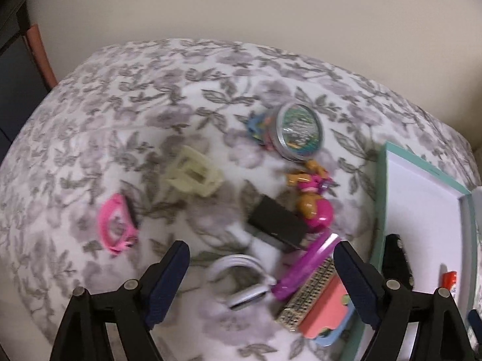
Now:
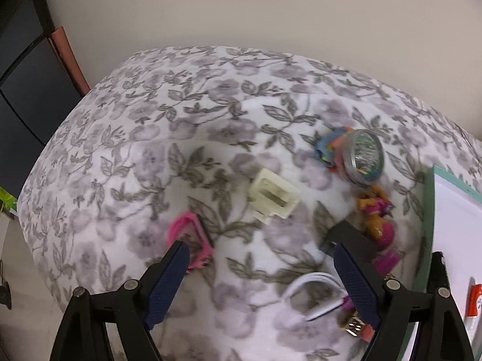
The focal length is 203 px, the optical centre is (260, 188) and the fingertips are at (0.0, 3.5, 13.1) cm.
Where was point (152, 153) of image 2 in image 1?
[95, 141]
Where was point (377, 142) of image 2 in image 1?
[313, 116]
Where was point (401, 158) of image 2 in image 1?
[349, 136]
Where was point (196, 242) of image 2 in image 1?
[124, 224]
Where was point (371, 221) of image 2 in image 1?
[302, 198]
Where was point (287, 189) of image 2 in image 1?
[208, 166]
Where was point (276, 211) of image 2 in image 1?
[197, 190]
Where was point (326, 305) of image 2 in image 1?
[245, 292]
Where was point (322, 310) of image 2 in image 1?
[243, 297]
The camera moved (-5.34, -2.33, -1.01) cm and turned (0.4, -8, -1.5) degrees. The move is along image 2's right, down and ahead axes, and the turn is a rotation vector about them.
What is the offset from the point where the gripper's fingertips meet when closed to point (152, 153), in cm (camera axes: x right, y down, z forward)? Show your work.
Same point in image 1: (95, 141)
Lens distortion: too large to triangulate
Estimated depth: about 26.9 cm
Right of the camera: about -16.1 cm
Down from the camera: about -5.4 cm
Offset = (right, down, depth) - fingertips = (-16.1, -5.4, 26.9) - (0.0, 3.5, 13.1) = (-16.1, -8.9, 13.8) cm
Would the fingertips close on that exact spot? no
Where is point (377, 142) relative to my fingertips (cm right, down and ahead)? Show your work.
Same point in image 1: (313, 116)
Lens distortion: too large to triangulate
Estimated depth: about 22.0 cm
Right of the camera: about 14.7 cm
Down from the camera: about -5.8 cm
Offset = (right, down, depth) - fingertips = (14.7, -5.8, 22.0) - (0.0, 3.5, 13.1) = (14.7, -9.3, 8.9) cm
Would the fingertips close on that exact spot? no
